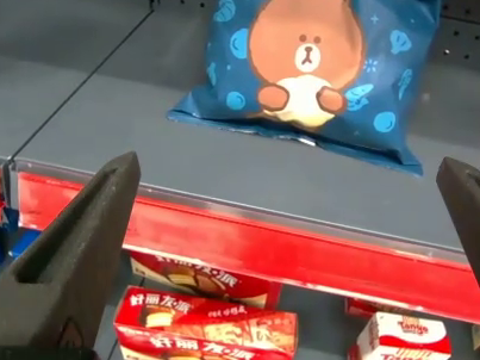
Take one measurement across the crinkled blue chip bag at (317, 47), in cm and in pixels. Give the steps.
Real span ≈ 16.6 cm
Edge pixels: (211, 28), (422, 66)
Span in pixels = √((422 - 211)² + (66 - 28)²) = 214 px
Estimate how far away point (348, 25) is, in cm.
27.2
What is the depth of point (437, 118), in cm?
38.5
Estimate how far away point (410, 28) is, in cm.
29.0
